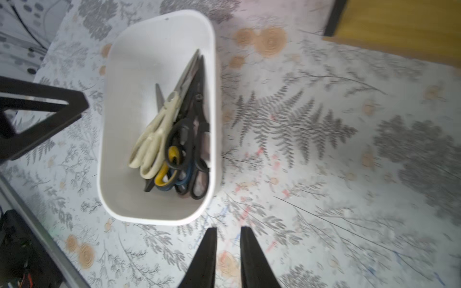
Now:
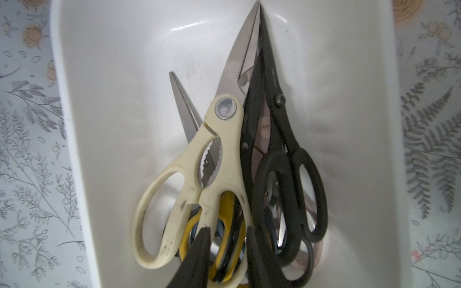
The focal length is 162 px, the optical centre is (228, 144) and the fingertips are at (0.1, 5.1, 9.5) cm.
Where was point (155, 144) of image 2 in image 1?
[143, 117]
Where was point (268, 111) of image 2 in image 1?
[192, 101]
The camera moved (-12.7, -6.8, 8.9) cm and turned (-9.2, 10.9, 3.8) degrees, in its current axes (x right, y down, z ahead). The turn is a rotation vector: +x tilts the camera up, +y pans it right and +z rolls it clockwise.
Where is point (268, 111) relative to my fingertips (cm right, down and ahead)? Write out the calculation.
Same point in image 1: (192, 101)
Lens distortion: small
With the camera's turn undone = (192, 101) rotated by (9.2, -10.9, -3.8) degrees = (150, 71)
Parallax in x = 150 - 268 = -118 px
Pixels from centre = 150 - 228 = -78 px
Depth = (focal length × move right - pixels from centre × move ahead) / parallax = (162 × (-12.7) - (-78) × 8.9) / (-118) = (-2057.4 - (-694.2)) / (-118) = -1363.2 / (-118) = 11.6 cm
Right of the camera ≈ 2.9 cm
Down from the camera ≈ -2.2 cm
Offset = (right, down, depth) - fingertips = (2.9, -2.2, 11.6) - (0.1, 5.1, 9.5) = (2.8, -7.3, 2.1) cm
Between the fingers? no
